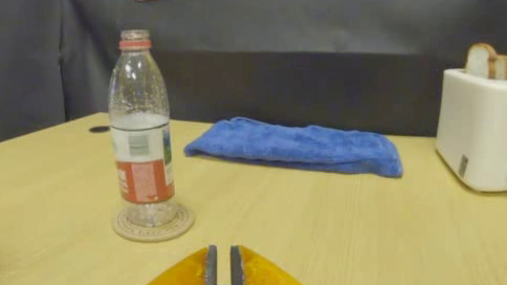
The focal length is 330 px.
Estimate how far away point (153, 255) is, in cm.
28.0
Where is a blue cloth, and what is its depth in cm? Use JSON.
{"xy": [322, 149], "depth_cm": 52.7}
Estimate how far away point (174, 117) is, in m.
0.86
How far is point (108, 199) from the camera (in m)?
0.40
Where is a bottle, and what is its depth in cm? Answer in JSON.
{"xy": [139, 104], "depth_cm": 29.6}
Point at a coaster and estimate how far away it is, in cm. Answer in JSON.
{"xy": [135, 233], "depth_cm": 31.0}
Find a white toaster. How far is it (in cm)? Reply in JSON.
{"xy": [493, 128], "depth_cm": 32.0}
